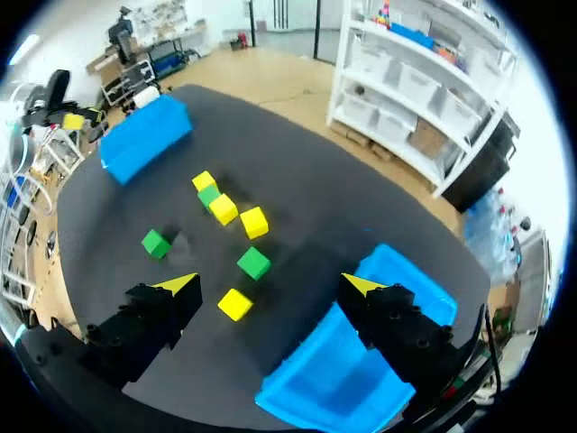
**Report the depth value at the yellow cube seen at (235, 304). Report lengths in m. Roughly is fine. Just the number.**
0.20

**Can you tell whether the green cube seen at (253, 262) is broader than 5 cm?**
no

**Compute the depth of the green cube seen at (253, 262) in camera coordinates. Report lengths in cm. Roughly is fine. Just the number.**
23

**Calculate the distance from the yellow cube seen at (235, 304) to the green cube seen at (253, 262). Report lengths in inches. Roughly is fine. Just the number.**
2

